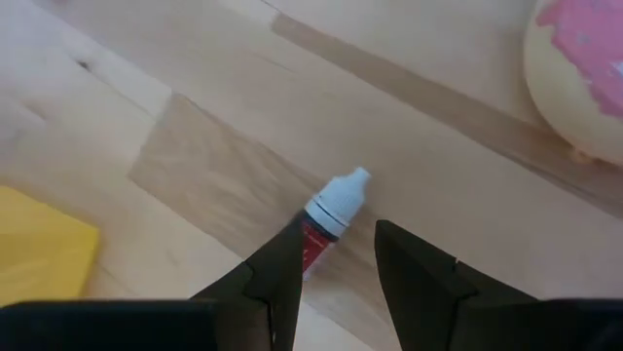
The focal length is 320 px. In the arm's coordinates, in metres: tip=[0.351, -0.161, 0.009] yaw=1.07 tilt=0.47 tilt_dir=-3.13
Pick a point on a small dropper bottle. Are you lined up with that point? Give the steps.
Small dropper bottle: pixel (329, 214)
Spot straight below the gripper: (346, 230)
Offset right in the image ≈ -0.007 m
Offset up in the image ≈ 0.006 m
Image right, in the arm's axes = (cos(yaw), sin(yaw)) = (cos(1.07), sin(1.07)) = (0.480, 0.877)
Image up, in the arm's axes = (-sin(yaw), cos(yaw)) = (-0.877, 0.480)
Move = offset right × image right + offset up × image up = -0.007 × (0.480, 0.877) + 0.006 × (-0.877, 0.480) = (-0.009, -0.003) m
Target = tip + move = (0.351, -0.161) + (-0.009, -0.003) = (0.342, -0.164) m
Length of the move = √((-0.009)² + (-0.003)²) = 0.009 m
Lined up (within 0.02 m)? 0.009 < 0.02, so yes
